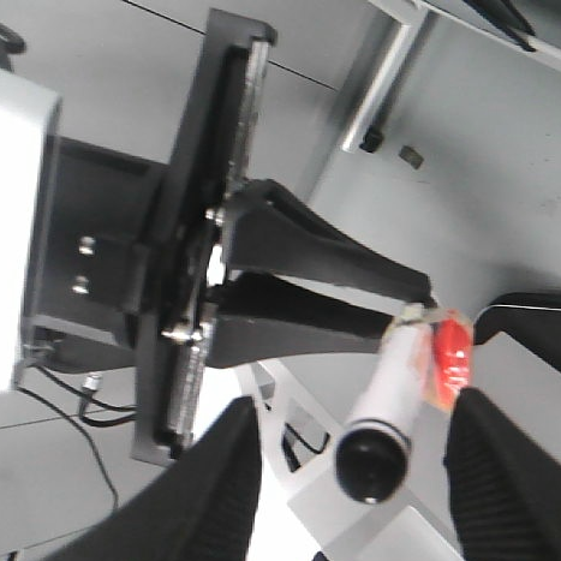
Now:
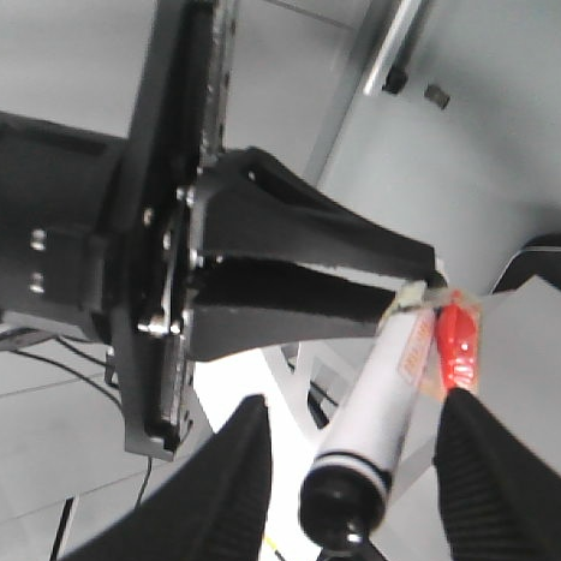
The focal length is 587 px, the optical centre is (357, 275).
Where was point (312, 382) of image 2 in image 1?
[287, 423]
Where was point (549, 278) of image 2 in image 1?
[515, 334]
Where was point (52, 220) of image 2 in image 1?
moved
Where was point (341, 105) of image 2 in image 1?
[319, 160]
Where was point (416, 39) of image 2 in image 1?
[392, 102]
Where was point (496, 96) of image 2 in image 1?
[467, 160]
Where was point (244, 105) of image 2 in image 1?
hidden
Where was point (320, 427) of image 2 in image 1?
[292, 470]
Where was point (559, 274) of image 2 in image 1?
[524, 331]
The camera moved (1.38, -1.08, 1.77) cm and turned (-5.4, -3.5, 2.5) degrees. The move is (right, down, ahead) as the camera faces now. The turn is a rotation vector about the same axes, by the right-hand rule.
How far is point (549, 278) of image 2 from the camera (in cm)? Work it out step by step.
Same point in image 1: (515, 334)
Lens distortion: small
Without the rotation = (515, 334) rotated by (5.4, 3.5, -2.5) degrees = (555, 271)
Parallax in y = 271 - 278 = -7 px, too small to triangulate
Estimated depth ≈ 94.0 cm
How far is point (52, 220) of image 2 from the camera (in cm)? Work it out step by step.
Same point in image 1: it moved, so can't triangulate
Estimated depth ≈ 15.8 cm
